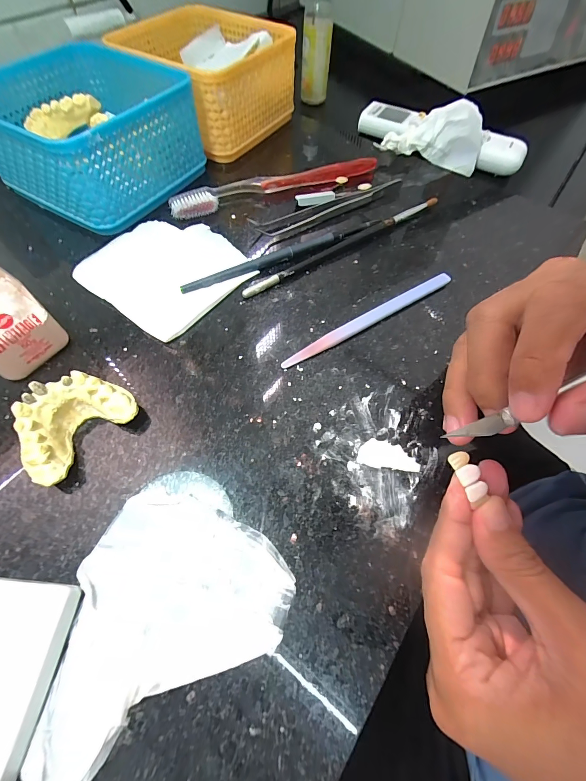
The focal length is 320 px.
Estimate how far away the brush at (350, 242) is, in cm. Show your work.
Edges: (241, 294), (436, 198)
Real size across the line of sight ≈ 16.5 cm
Size in pixels = √((436 − 241)² + (294 − 198)²) = 217 px
Distance = focal length × real size / size in pixels = 320 × 16.5 / 217 = 24.3 cm
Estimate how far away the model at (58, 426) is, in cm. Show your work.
Edges: (31, 481), (131, 393)
Real size across the line of sight ≈ 6.7 cm
Size in pixels = √((131 − 31)² + (481 − 393)²) = 133 px
Distance = focal length × real size / size in pixels = 320 × 6.7 / 133 = 16.1 cm
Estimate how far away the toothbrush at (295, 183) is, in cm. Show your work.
Edges: (169, 209), (377, 163)
Real size across the line of sight ≈ 18.2 cm
Size in pixels = √((377 − 169)² + (209 − 163)²) = 213 px
Distance = focal length × real size / size in pixels = 320 × 18.2 / 213 = 27.3 cm
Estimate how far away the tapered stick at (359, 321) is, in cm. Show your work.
Edges: (281, 367), (448, 276)
Real size across the line of sight ≈ 12.6 cm
Size in pixels = √((448 − 281)² + (367 − 276)²) = 190 px
Distance = focal length × real size / size in pixels = 320 × 12.6 / 190 = 21.2 cm
